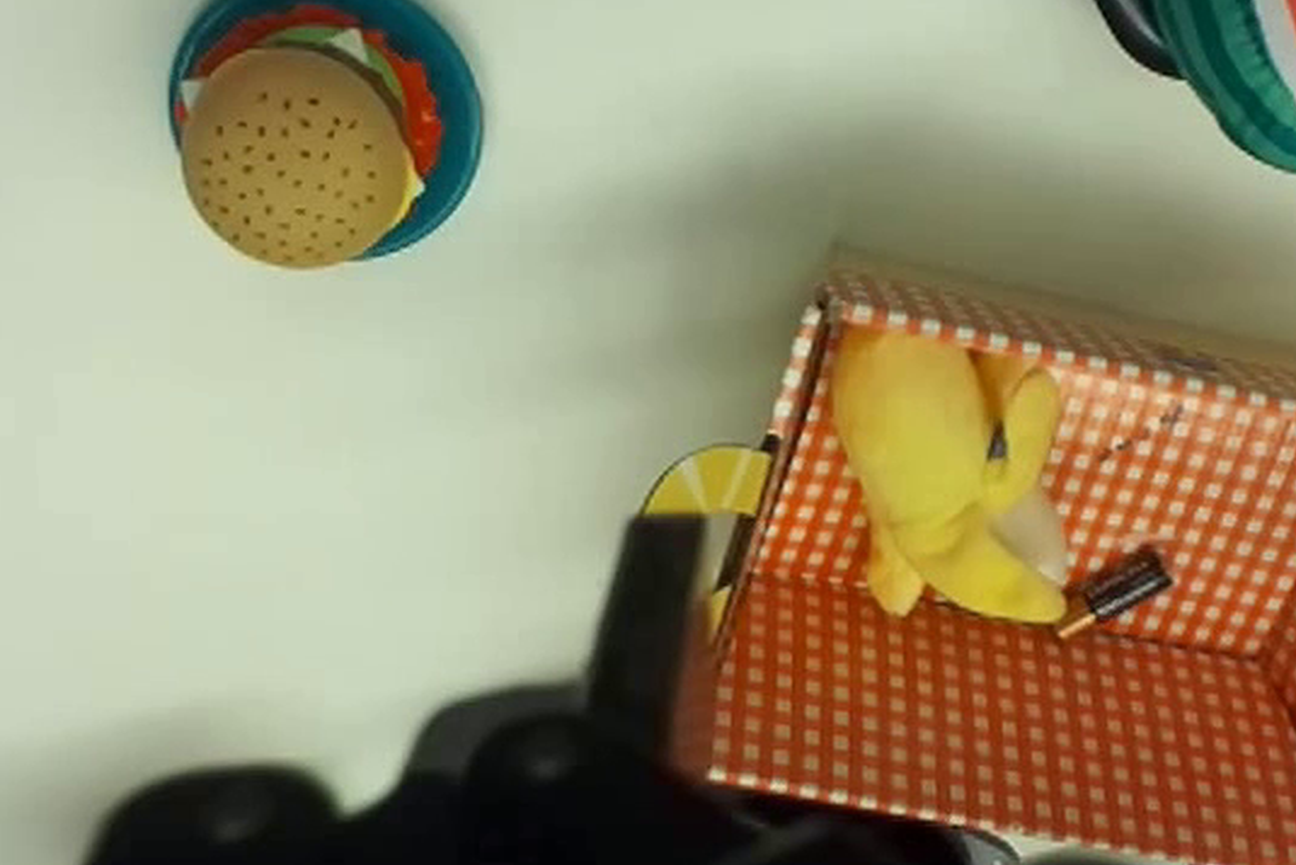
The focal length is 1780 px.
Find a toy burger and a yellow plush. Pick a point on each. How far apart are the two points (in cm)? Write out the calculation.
Toy burger: at (328, 105), depth ≈ 52.3 cm
Yellow plush: at (941, 408), depth ≈ 58.7 cm
Offset in the image plane ≈ 20.5 cm
Depth offset = 58.7 - 52.3 = 6.4 cm
Total distance = sqrt(offset in the image plane^2 + depth offset^2) = sqrt(20.5^2 + 6.4^2) = 21.5 cm
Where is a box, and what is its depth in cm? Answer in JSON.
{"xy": [1222, 735], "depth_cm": 67.8}
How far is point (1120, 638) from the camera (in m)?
0.702
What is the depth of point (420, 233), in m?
0.593
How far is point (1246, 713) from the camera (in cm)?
68.7
